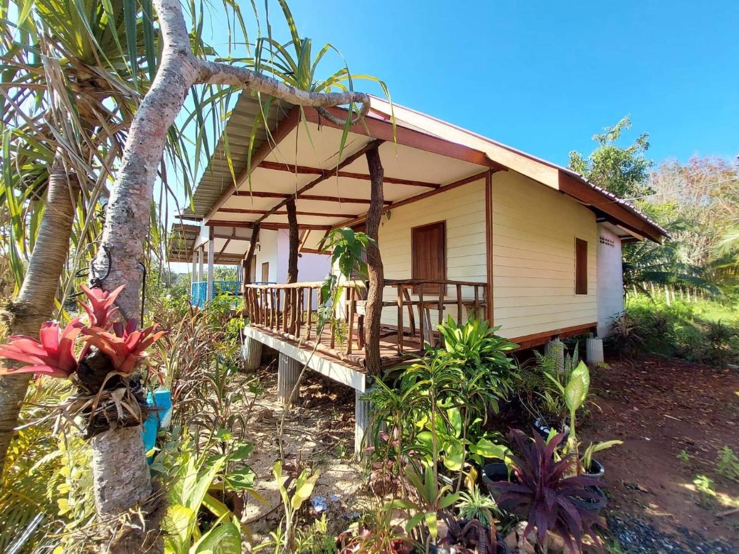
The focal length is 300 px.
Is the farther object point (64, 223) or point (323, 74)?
point (323, 74)

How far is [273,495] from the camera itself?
2842 mm

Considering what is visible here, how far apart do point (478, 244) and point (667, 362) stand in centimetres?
749

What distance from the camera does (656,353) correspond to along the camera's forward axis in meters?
8.71

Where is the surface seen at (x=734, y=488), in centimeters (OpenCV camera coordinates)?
(387, 224, 315)

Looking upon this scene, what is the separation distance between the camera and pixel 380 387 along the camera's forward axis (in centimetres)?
314

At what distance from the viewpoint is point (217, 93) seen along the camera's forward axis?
142cm

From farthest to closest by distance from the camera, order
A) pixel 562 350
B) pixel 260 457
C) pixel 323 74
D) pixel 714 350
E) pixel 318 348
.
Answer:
pixel 714 350 > pixel 562 350 > pixel 318 348 > pixel 260 457 > pixel 323 74

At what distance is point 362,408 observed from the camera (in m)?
3.41

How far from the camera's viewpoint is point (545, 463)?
2209mm

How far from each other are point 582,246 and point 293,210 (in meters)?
7.24

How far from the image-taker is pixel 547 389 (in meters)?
4.05

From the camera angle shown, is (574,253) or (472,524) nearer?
(472,524)

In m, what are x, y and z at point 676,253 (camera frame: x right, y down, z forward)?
(12.97, -1.00, 12.55)

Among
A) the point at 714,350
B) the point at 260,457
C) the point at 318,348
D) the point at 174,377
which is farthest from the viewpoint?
the point at 714,350

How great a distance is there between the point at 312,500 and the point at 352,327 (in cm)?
176

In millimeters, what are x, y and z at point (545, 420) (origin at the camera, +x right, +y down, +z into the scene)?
(2358, 1914, 3969)

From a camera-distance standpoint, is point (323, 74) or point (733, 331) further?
point (733, 331)

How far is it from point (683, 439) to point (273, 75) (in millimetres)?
6600

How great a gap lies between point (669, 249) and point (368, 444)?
48.1 ft

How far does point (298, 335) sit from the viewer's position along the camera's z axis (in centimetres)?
494

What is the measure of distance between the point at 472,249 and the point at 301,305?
3088mm

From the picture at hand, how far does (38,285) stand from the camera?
1388mm
